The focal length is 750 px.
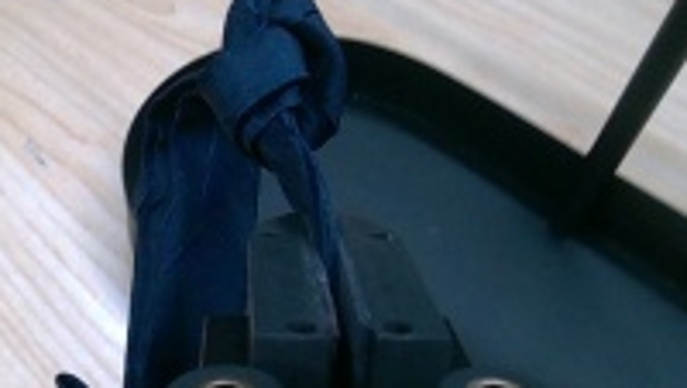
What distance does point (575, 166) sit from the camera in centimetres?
30.0

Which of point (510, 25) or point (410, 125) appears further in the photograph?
point (510, 25)

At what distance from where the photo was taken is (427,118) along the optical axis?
339 mm

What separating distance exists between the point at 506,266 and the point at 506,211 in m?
0.03

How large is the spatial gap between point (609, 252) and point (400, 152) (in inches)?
3.66

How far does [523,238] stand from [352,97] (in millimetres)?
102

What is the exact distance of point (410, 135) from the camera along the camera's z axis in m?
0.34

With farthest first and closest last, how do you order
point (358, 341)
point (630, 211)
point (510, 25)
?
point (510, 25), point (630, 211), point (358, 341)

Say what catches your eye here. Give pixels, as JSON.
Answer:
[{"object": "knotted navy fabric tie", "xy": [269, 53]}]

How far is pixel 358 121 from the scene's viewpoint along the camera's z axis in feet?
1.11

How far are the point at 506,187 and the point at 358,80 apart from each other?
81 mm

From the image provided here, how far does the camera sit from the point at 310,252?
0.323 feet

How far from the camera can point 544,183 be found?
1.030 ft

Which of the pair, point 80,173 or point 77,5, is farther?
point 77,5

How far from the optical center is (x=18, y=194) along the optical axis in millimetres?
286

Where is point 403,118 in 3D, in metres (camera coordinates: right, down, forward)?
(0.026, -0.033, 0.344)

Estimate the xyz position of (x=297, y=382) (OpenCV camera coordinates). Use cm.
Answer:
(-0.5, 2.0, 7.9)

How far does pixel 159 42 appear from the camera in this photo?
0.36 metres
